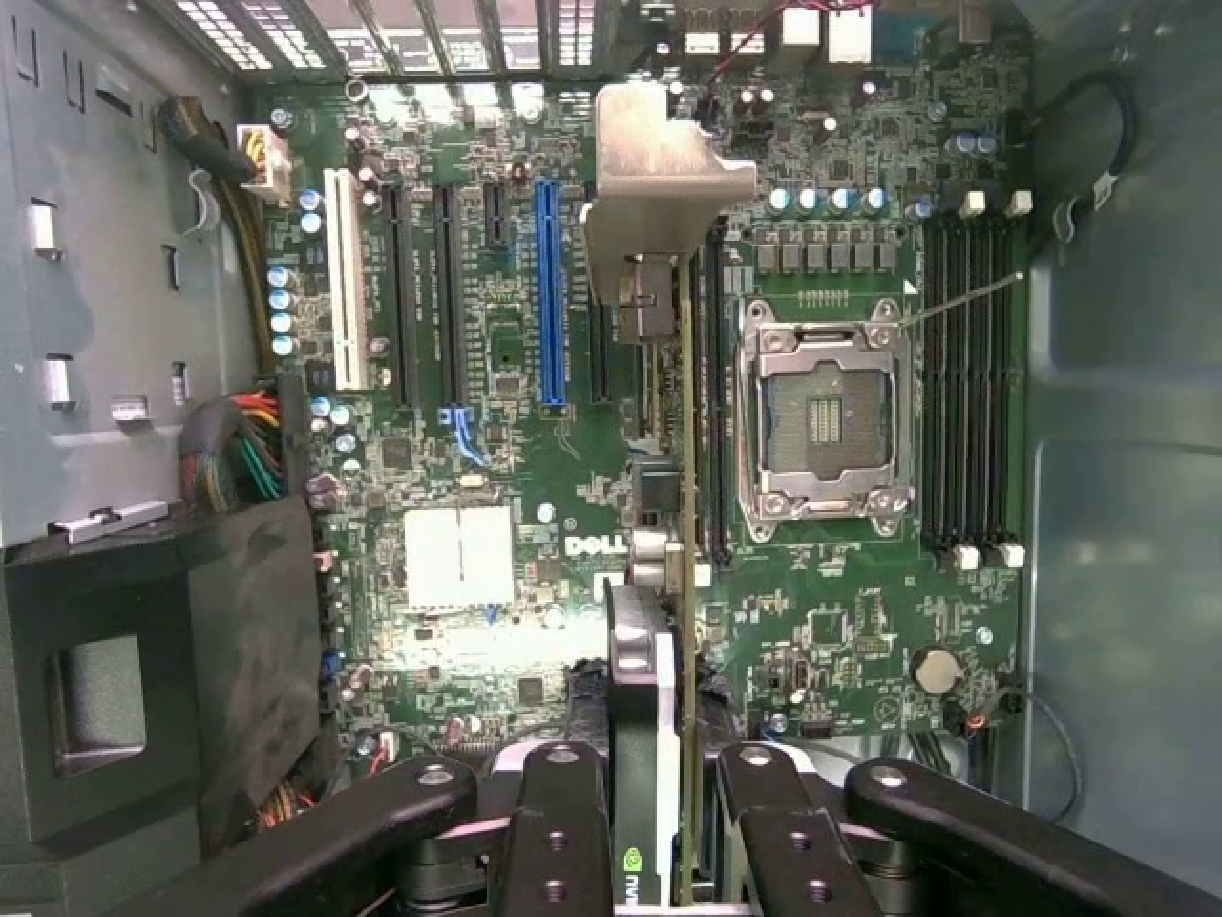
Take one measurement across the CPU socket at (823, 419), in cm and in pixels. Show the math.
Real size ≈ 8.3 cm
Endpoints: (822, 324), (825, 519)
Size in pixels = √((825 - 822)² + (519 - 324)²) = 195 px
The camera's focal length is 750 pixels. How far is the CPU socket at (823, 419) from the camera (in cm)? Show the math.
Distance = focal length × real size / size in pixels = 750 × 8.3 / 195 = 31.9 cm
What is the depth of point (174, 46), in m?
0.253
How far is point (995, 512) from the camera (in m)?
0.327
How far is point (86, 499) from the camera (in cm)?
19.9
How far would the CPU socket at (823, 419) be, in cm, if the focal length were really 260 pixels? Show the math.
Distance = focal length × real size / size in pixels = 260 × 8.3 / 195 = 11.1 cm
